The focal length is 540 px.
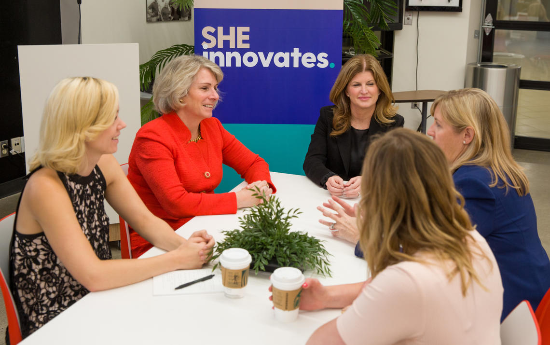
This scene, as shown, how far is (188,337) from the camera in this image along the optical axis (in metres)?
1.35

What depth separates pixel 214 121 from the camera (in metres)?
2.69

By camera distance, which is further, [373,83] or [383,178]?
[373,83]

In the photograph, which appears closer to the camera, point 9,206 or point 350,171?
point 350,171

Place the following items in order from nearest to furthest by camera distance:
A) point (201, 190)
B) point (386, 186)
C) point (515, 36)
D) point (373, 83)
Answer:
point (386, 186) < point (201, 190) < point (373, 83) < point (515, 36)

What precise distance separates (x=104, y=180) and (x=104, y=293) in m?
0.49

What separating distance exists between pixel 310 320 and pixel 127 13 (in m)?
4.08

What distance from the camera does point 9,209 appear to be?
4.39 metres

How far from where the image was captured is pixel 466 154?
6.16 feet

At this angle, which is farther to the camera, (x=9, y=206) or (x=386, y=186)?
(x=9, y=206)

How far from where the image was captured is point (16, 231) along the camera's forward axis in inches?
64.7

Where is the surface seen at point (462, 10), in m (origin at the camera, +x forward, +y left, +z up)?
(5.94, -2.08, 1.79)

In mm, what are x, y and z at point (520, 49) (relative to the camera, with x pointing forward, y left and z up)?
(6422, -2935, 1463)

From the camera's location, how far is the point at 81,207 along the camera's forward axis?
5.79ft

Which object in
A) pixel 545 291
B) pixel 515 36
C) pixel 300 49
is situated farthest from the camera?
pixel 515 36

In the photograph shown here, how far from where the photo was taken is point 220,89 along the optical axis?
3.62 meters

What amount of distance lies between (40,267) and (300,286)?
2.76 feet

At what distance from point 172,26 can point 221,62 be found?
2.33 metres

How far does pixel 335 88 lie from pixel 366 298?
2.04 metres

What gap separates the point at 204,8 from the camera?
11.3 feet

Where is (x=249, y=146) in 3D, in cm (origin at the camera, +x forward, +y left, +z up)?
(368, 18, 18)

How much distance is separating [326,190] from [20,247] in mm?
1419

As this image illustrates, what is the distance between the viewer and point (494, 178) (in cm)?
176
